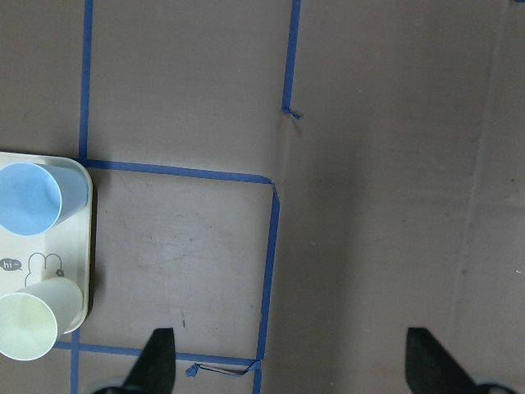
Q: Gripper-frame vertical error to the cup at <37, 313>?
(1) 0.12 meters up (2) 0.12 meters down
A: 2
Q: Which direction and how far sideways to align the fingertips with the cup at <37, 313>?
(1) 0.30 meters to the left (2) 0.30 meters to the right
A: 1
